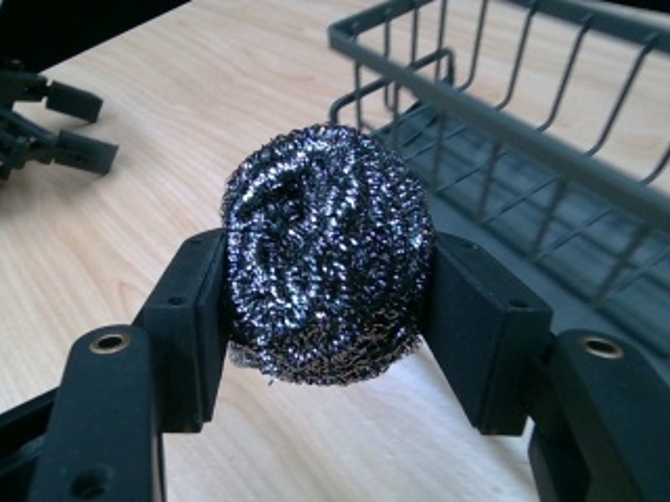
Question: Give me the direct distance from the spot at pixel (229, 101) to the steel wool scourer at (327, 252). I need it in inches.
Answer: 13 inches

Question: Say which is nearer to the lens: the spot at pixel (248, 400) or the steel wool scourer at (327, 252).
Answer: the steel wool scourer at (327, 252)

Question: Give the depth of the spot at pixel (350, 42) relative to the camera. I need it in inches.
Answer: 8 inches

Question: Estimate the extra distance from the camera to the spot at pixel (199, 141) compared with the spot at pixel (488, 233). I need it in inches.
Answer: 4 inches

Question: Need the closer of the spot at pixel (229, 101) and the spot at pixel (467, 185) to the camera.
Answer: the spot at pixel (467, 185)

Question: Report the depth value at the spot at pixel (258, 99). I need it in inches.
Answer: 15 inches

